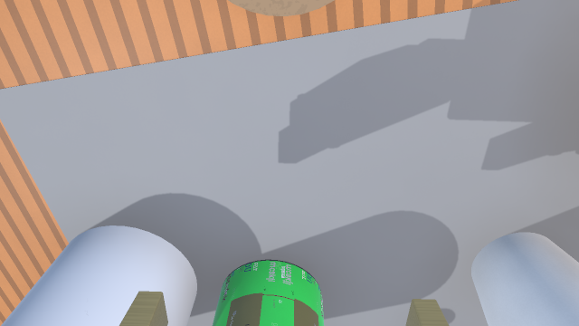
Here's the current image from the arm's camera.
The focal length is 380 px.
Input: The spot at 96,303 and the cup located at 526,282: distance (centimetres)?
Output: 21.0 centimeters
Input: From this vantage point, how far off is the spot at 96,303 (centimetres)?
Output: 17.9 centimeters
Input: What is the depth value of the cup located at 526,282 (centimetres)?
Output: 18.9 centimeters
Input: Depth estimate for the spot at 92,207, please. Use centimetres.
Output: 22.2 centimeters
